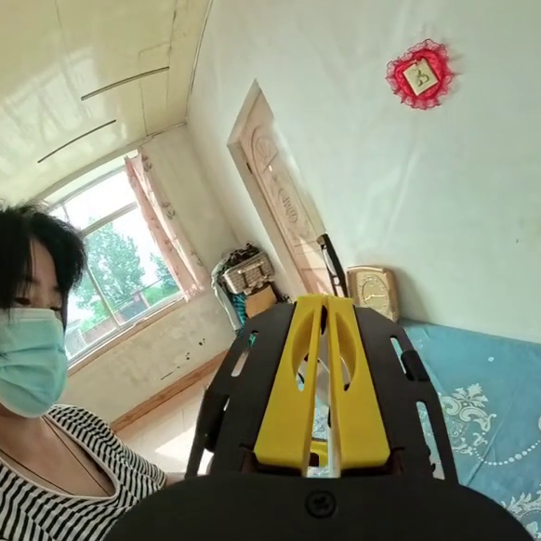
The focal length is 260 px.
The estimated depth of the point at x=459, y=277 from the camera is 90 centimetres.
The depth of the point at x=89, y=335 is 324 centimetres.
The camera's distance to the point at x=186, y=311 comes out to 344 centimetres.
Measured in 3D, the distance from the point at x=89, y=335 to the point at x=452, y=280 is 420 centimetres.
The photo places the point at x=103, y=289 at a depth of 334 centimetres.
